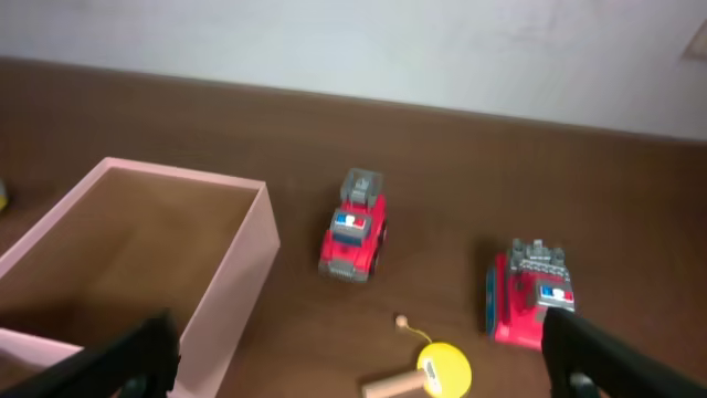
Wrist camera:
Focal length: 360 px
**Question:** Does pushing the gripper 49 centimeters ahead make its fingertips undershoot the red toy near (355, 238)? Answer yes or no.
**Answer:** no

**Question:** Distance check: which is closer to the gripper's fingertips, the yellow toy near (440, 376) or the box near (156, 241)?
**Answer:** yellow toy

**Question:** If the yellow toy near (440, 376) were slid to the red toy near (355, 238), which way would it move in the image, down or up?
**Answer:** up

**Question:** I need the box near (156, 241) at the red toy near (355, 238). Do I move it left or right in the picture?
**Answer:** right

